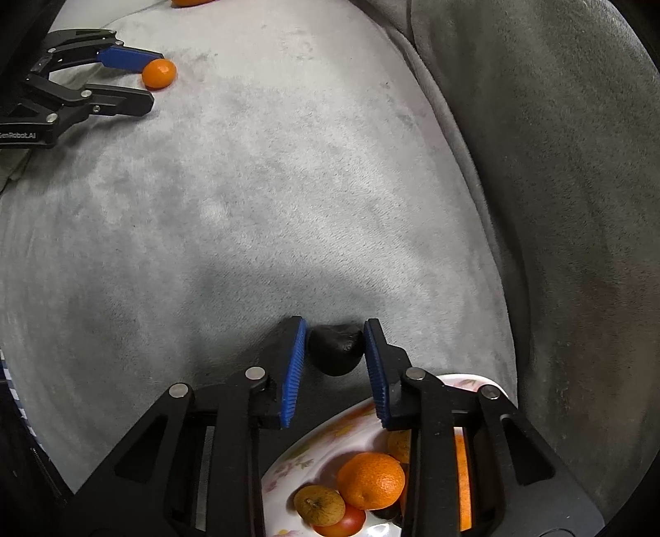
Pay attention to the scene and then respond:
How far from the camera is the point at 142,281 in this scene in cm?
8.6

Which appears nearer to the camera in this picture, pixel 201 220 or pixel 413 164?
pixel 201 220

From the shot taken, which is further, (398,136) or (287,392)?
(398,136)

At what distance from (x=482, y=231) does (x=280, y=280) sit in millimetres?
116

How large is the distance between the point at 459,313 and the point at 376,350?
0.193 feet

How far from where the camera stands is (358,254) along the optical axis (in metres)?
0.11

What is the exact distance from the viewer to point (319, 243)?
0.11m

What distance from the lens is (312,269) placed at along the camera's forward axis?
0.10 metres

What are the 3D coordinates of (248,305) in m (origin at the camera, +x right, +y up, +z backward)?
(-0.033, -0.018, -0.097)

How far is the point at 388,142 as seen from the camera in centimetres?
12.1

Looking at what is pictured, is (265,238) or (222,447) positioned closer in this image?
(222,447)

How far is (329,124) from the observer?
0.375ft

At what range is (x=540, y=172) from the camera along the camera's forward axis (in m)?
0.09

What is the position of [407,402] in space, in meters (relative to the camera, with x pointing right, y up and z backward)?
(0.022, -0.042, -0.064)

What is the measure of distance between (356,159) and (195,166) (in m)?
0.08

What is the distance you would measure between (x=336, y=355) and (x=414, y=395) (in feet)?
0.12

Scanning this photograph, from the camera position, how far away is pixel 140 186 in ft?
0.30

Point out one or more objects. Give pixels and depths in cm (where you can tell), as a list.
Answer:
- mandarin (371, 479)
- dark fruit (335, 349): 9.5 cm
- floral plate (289, 462)
